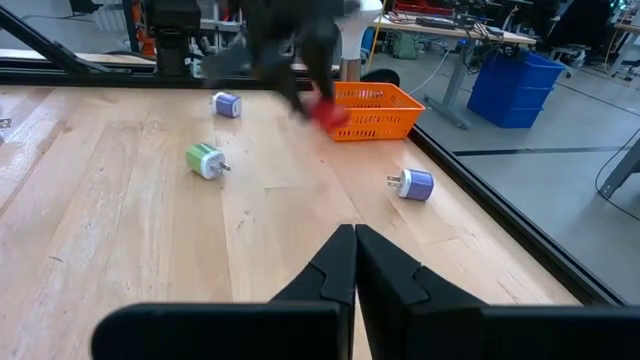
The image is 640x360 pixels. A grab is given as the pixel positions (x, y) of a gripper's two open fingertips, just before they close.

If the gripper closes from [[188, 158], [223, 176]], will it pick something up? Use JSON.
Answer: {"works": true}

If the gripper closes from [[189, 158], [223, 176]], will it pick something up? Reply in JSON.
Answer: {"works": true}

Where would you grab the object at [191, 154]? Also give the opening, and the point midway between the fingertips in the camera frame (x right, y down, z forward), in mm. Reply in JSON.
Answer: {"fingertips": [[185, 177], [230, 159]], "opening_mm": 60, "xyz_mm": [-130, -16, 374]}

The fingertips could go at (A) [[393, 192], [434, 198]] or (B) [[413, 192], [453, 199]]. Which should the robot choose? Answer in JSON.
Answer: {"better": "A", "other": "finger_hits_object"}

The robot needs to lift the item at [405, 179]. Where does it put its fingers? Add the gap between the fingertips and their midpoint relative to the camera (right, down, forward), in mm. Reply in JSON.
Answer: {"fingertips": [[377, 184], [441, 190]], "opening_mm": 81, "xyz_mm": [107, 7, 396]}

